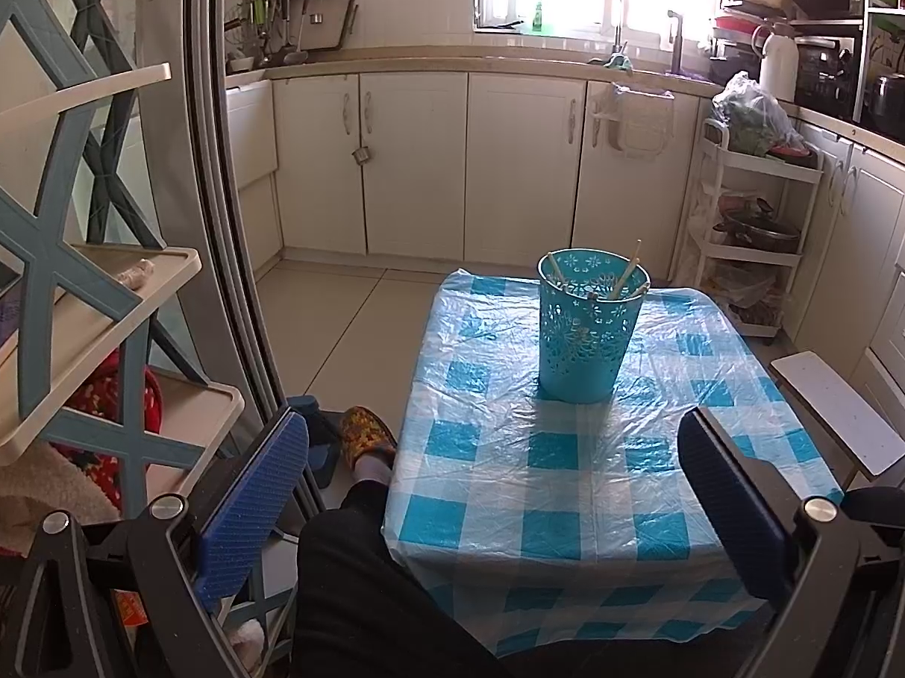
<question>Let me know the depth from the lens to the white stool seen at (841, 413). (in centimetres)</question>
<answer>About 72.6 cm from the camera.</answer>
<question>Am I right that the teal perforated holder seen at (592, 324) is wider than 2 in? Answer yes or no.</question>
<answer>yes</answer>
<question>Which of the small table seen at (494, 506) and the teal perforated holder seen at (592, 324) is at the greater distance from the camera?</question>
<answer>The more distant is the teal perforated holder.</answer>
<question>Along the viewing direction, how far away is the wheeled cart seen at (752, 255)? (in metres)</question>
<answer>Maybe 1.239 m.</answer>
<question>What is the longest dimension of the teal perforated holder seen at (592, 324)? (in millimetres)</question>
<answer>That's around 198 mm.</answer>
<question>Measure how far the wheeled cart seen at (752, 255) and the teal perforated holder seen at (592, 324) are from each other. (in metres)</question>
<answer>About 1.028 m.</answer>
